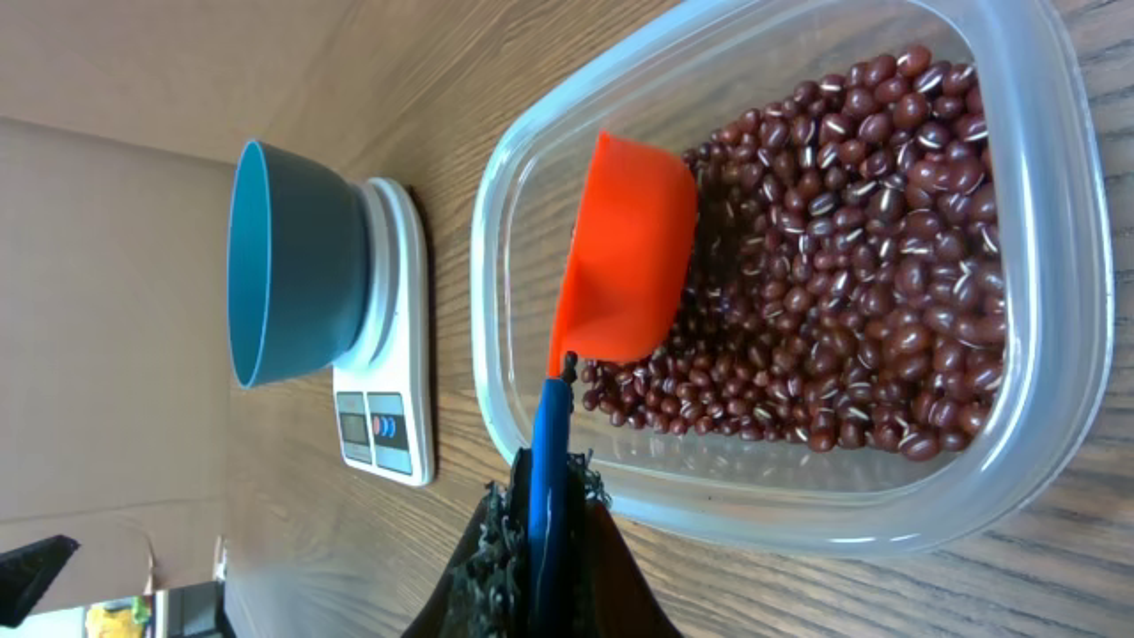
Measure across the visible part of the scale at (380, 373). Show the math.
Actual size ~ 21.2 cm
Edges: (376, 179), (385, 477)
Apparent size = sqrt((385 - 376)**2 + (477 - 179)**2) = 298 px
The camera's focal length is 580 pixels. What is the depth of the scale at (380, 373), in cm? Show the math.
Depth = focal length * actual size / apparent size = 580 * 21.2 / 298 = 41.3 cm
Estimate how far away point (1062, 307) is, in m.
0.08
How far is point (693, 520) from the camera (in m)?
0.12
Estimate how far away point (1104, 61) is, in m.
0.13
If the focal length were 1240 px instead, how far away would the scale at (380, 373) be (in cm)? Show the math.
Depth = focal length * actual size / apparent size = 1240 * 21.2 / 298 = 88.2 cm
